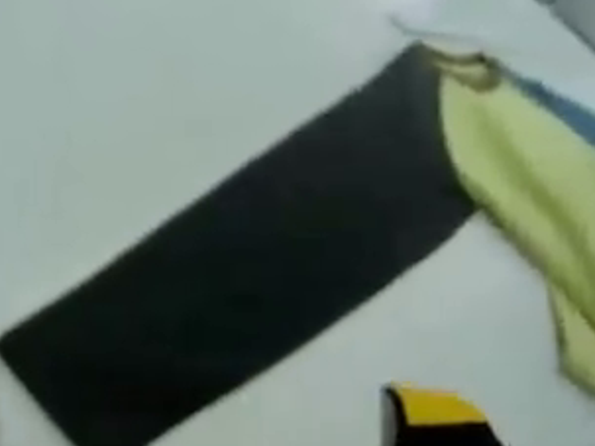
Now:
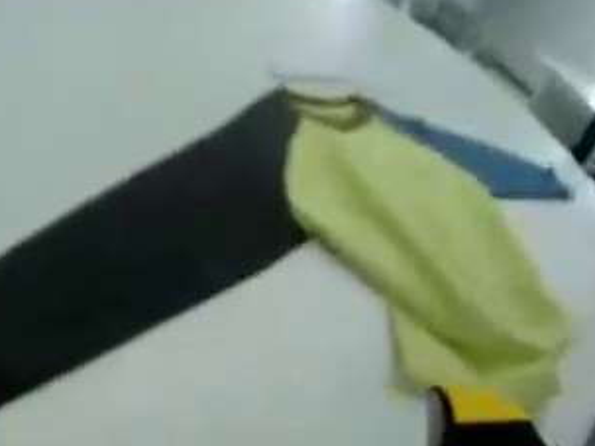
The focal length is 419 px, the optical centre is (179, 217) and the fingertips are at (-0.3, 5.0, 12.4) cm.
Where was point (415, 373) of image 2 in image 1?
[575, 359]
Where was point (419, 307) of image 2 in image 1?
[573, 289]
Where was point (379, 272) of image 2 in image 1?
[540, 249]
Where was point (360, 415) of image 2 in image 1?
[534, 403]
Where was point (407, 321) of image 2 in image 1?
[565, 303]
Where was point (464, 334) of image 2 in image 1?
out of view
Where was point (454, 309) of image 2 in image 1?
out of view
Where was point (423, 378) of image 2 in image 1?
[580, 364]
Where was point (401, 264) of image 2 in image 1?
[558, 241]
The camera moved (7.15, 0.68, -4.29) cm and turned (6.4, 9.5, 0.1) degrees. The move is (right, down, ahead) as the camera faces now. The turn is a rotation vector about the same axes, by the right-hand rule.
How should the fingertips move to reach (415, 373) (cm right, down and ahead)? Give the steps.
Match in image 1: (575, 359)
Lens distortion: too large to triangulate
Estimated depth ~ 24.7 cm
Right of the camera ~ 16.6 cm
Down from the camera ~ 11.0 cm
Offset = (right, down, depth) - fingertips = (16.6, 11.0, 24.7) - (-0.3, 5.0, 12.4) = (16.9, 6.0, 12.3) cm
Between the fingers? no
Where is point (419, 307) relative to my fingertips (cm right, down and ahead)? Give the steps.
Match in image 1: (573, 289)
Lens distortion: too large to triangulate
Estimated depth ~ 28.2 cm
Right of the camera ~ 18.6 cm
Down from the camera ~ 7.0 cm
Offset = (right, down, depth) - fingertips = (18.6, 7.0, 28.2) - (-0.3, 5.0, 12.4) = (18.9, 2.0, 15.8) cm
Between the fingers? no
